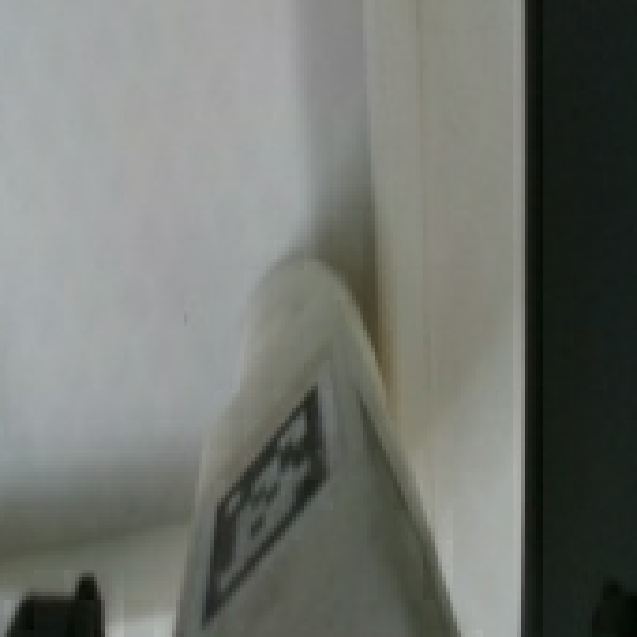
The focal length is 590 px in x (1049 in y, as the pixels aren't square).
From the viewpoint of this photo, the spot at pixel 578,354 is 15.7 cm away.
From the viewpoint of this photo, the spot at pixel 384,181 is 11.8 cm away.
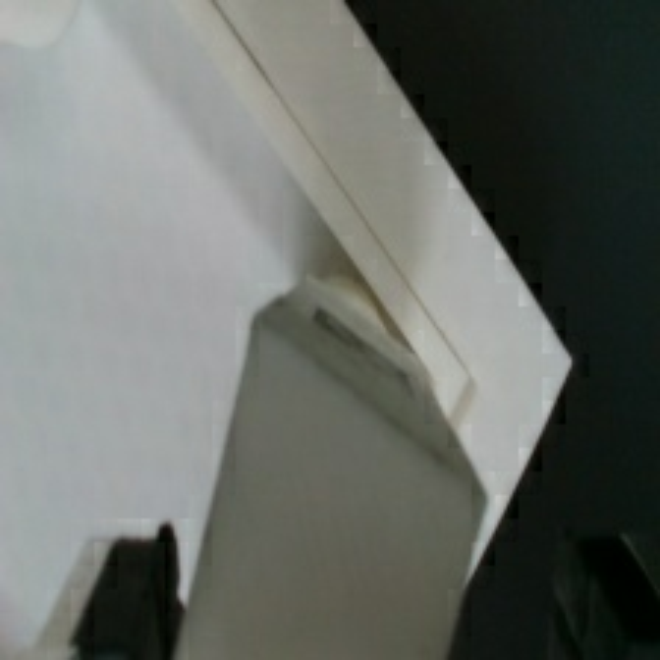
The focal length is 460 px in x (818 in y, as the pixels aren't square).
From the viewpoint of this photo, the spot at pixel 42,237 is 14.3 cm away.
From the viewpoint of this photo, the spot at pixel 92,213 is 14.4 cm away.
